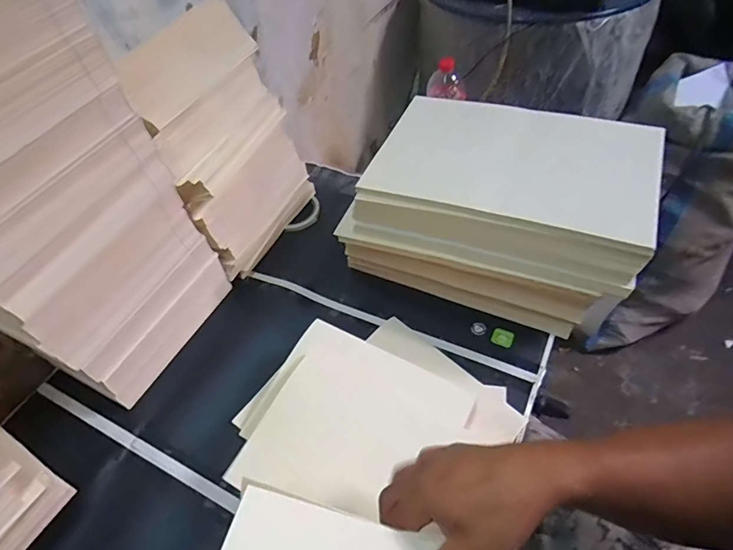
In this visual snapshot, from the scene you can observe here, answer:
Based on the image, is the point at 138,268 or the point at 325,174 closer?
the point at 138,268

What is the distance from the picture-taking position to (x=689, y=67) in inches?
53.25

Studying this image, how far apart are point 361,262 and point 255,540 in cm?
42.4

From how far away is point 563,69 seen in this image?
1067mm

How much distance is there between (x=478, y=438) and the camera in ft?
1.647

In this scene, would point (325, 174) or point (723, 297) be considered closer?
point (325, 174)

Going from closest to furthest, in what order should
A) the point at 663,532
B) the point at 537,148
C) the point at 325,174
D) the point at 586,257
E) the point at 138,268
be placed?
the point at 663,532, the point at 586,257, the point at 138,268, the point at 537,148, the point at 325,174

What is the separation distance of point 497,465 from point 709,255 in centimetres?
121.0

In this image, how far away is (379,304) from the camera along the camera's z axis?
660 mm

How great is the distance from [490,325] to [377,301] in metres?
0.160

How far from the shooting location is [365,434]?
1.606ft

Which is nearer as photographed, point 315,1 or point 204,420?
point 204,420

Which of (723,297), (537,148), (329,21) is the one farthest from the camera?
(723,297)

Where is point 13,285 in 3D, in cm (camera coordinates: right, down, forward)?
(-32.9, 1.0, 42.7)

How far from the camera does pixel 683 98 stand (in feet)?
4.466

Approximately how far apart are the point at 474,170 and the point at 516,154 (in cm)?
7.3

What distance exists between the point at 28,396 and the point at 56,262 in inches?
10.74

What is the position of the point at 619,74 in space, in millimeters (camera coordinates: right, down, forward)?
(596, -472, 1076)

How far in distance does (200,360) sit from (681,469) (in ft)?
1.821

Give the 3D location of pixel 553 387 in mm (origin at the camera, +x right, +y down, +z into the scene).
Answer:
(552, 332, 1352)

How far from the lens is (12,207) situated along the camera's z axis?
41.1cm

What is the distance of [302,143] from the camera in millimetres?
1033

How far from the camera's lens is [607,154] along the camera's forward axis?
62.4cm
